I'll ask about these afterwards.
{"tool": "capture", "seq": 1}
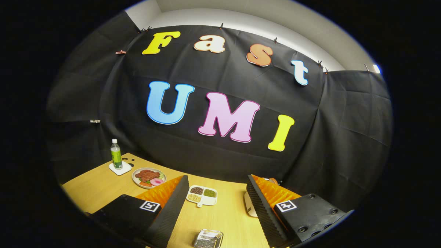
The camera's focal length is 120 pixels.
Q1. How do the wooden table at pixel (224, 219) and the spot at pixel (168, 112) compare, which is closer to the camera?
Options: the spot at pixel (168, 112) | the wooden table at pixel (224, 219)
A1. the wooden table at pixel (224, 219)

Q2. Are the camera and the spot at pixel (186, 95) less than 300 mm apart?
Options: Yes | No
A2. No

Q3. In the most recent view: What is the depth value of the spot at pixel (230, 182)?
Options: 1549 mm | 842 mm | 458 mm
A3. 842 mm

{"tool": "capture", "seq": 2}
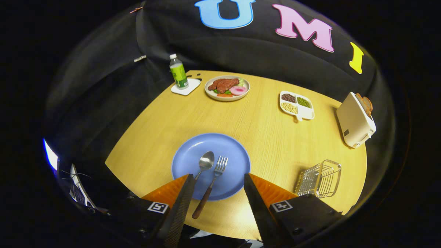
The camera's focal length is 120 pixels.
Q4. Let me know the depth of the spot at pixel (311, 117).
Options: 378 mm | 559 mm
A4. 378 mm

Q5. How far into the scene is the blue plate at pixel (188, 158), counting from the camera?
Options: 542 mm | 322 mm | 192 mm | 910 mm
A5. 322 mm

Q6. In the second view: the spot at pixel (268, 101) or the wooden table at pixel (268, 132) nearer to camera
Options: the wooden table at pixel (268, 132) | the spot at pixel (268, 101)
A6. the wooden table at pixel (268, 132)

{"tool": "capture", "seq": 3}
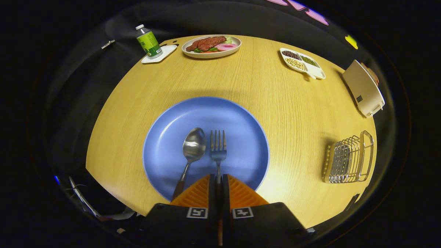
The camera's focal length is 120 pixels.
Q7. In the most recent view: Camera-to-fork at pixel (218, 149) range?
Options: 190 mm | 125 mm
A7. 190 mm

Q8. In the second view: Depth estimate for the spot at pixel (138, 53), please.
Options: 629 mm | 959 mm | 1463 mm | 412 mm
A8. 629 mm

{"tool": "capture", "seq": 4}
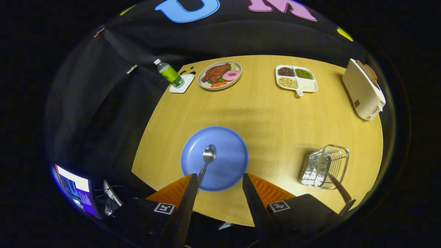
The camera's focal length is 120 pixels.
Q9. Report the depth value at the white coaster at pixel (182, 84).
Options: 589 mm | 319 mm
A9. 589 mm

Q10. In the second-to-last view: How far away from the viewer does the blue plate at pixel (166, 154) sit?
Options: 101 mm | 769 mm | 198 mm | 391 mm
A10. 198 mm

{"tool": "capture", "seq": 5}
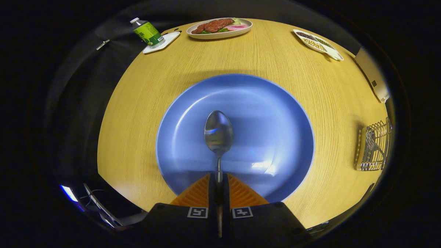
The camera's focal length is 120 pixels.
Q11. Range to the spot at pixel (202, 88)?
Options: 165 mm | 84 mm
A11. 165 mm

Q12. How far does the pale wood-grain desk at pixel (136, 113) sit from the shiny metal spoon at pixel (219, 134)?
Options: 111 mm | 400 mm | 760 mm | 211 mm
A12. 211 mm

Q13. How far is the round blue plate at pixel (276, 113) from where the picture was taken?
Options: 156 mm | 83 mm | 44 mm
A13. 156 mm

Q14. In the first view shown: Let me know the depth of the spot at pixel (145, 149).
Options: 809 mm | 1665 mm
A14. 809 mm

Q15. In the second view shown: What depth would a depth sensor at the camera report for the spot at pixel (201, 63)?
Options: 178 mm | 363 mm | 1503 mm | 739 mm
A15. 739 mm

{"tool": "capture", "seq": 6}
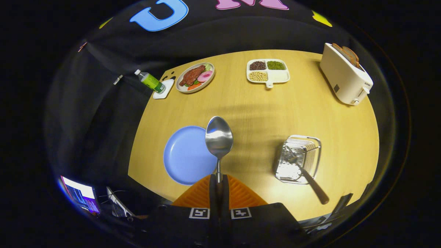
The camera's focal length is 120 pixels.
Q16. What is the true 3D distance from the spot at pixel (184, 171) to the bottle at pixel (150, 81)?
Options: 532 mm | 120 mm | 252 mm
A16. 532 mm

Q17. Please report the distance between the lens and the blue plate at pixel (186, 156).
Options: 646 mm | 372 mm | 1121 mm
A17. 372 mm

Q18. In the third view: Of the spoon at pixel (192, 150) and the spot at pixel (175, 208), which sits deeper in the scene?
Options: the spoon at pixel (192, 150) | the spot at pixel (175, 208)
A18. the spoon at pixel (192, 150)

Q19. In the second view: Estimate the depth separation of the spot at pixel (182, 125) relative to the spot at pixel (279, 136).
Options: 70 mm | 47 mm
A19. 70 mm

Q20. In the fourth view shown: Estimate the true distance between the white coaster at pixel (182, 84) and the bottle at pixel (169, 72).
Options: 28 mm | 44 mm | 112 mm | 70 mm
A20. 112 mm

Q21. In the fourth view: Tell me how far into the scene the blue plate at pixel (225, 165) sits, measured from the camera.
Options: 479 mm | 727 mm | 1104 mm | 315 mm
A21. 315 mm

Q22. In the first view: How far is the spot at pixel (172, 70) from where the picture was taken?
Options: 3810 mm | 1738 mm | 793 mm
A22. 793 mm

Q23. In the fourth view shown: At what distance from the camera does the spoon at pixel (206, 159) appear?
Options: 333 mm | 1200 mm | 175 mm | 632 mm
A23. 333 mm

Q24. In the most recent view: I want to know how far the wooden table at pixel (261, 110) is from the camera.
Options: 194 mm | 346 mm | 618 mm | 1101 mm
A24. 346 mm

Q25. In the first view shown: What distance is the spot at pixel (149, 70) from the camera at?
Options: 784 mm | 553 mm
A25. 784 mm

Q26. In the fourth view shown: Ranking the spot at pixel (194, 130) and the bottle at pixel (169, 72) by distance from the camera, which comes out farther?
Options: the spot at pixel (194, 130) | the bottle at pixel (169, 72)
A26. the bottle at pixel (169, 72)

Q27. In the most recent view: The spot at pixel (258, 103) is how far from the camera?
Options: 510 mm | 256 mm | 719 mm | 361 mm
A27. 361 mm

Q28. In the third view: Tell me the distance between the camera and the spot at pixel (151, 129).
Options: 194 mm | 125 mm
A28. 194 mm

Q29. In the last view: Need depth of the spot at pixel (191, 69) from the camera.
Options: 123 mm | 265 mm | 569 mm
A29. 569 mm

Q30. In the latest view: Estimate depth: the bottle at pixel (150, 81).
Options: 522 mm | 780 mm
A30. 522 mm

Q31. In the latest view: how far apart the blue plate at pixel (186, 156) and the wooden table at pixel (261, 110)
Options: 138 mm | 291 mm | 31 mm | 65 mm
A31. 291 mm

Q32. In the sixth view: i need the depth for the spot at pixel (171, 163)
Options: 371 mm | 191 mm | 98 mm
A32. 371 mm

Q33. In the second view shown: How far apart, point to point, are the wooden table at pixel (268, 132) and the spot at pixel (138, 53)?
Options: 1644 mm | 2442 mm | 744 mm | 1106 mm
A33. 1106 mm

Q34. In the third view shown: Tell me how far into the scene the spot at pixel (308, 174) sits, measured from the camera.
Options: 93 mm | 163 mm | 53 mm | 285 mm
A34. 163 mm

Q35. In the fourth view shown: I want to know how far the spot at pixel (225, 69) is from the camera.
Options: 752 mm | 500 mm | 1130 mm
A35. 500 mm

